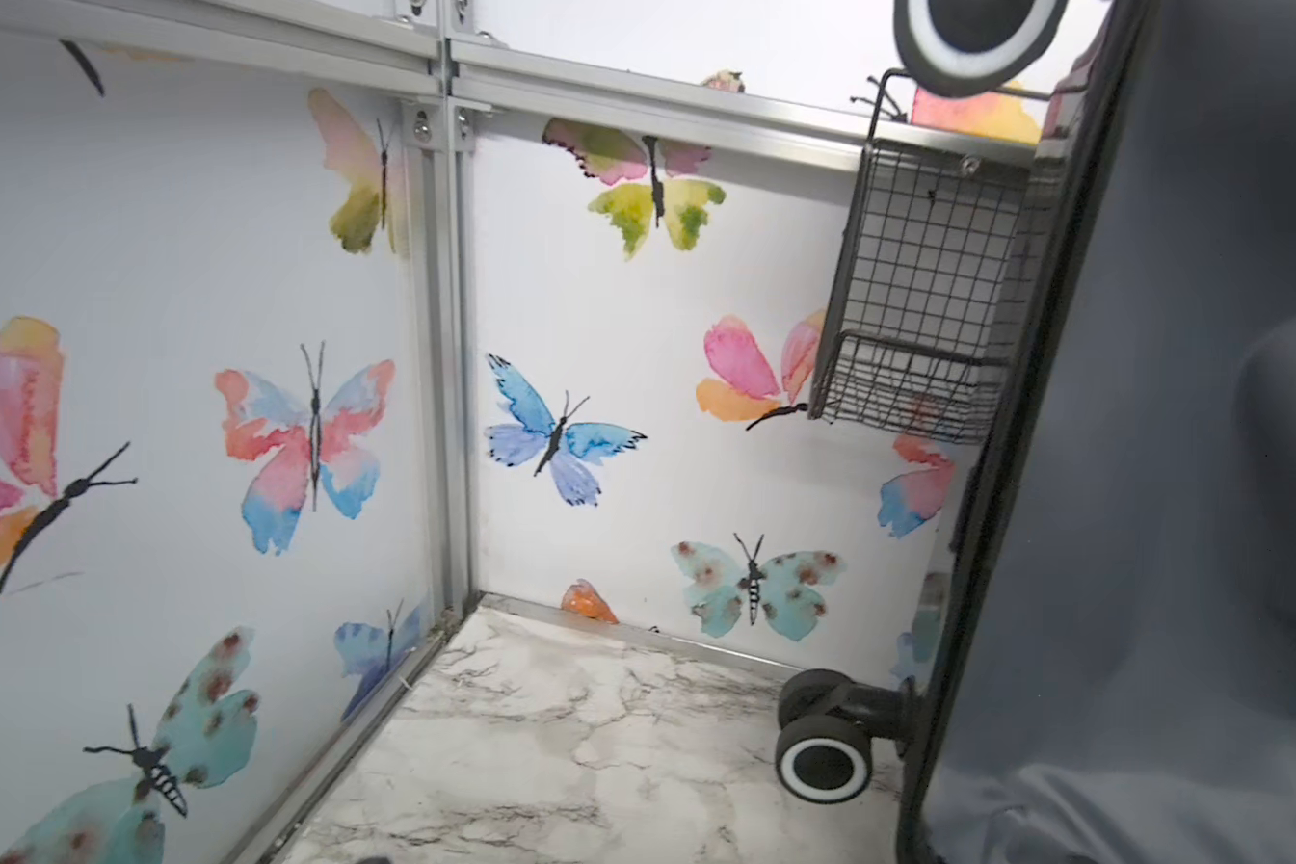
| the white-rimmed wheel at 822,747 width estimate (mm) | 52 |
